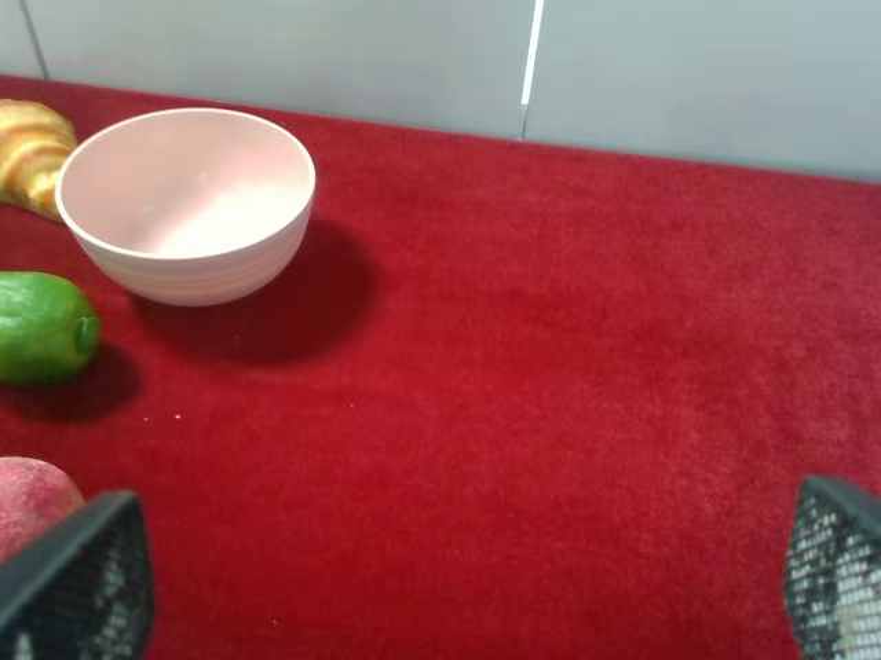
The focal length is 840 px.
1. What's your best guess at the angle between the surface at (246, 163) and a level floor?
Roughly 76°.
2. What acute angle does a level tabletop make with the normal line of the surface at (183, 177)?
Roughly 19°.
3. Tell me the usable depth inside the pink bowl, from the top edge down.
Roughly 68 mm.
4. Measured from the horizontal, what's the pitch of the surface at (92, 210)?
Roughly 72°.
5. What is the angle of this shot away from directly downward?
Roughly 44°.
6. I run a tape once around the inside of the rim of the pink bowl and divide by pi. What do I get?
Roughly 134 mm.
